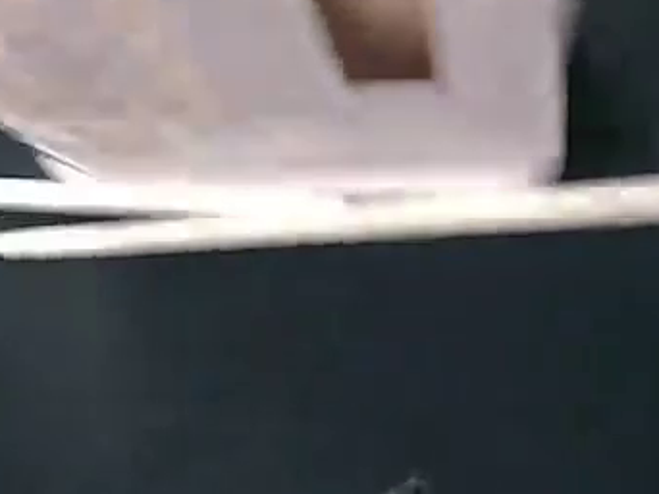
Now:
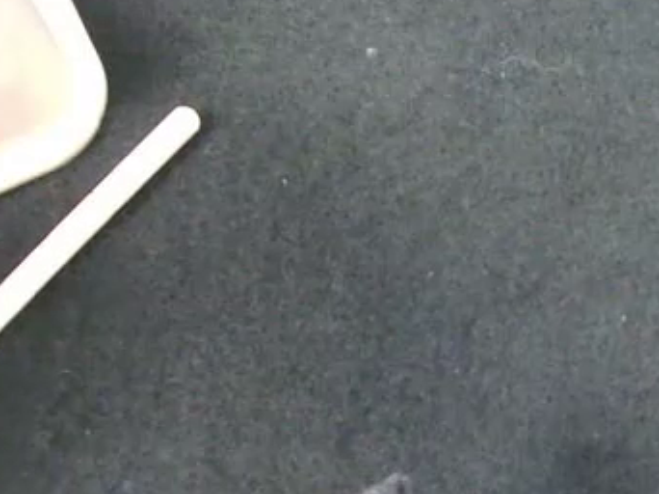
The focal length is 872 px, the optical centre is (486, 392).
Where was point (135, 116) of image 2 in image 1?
[609, 171]
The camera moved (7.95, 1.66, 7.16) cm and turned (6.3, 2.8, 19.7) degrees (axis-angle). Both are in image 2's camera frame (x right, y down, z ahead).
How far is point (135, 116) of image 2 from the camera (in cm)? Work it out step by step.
In image 1: (609, 171)
Lens distortion: small
Without the rotation = (609, 171) rotated by (-6.3, -2.8, -19.7) degrees = (501, 249)
Disparity in x = 501 - 135 = 366 px
Pixels from centre = 501 - 486 = 15 px
Depth = (focal length * move right - pixels from centre * move ahead) / disparity = (872 * 7.95 - 15 * 7.16) / 366 = (6932.4 - 107.4) / 366 = 6825 / 366 = 18.6 cm
